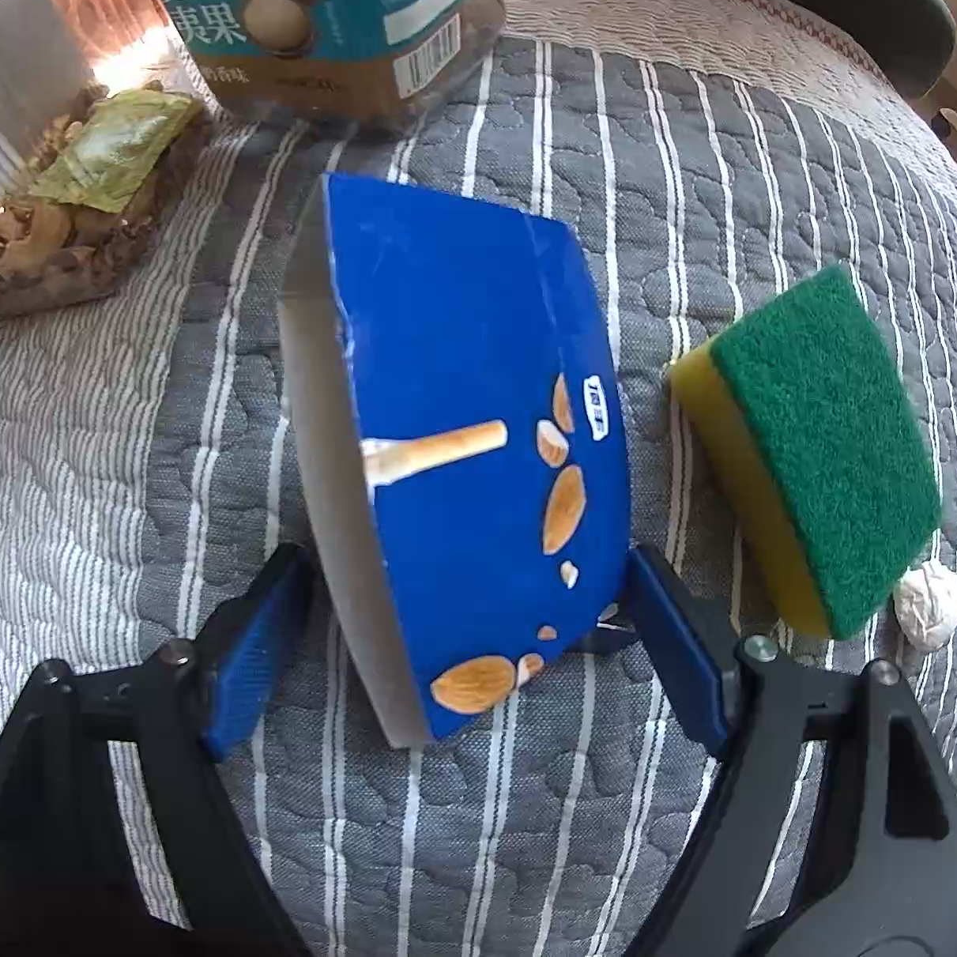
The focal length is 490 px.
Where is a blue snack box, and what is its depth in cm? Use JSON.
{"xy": [464, 444], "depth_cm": 7.8}
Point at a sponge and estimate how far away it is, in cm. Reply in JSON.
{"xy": [811, 452], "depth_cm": 9.2}
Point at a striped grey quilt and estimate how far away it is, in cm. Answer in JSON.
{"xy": [646, 207], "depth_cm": 13.1}
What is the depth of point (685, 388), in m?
0.12
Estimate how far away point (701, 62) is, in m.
0.15
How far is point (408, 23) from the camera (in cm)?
9.4
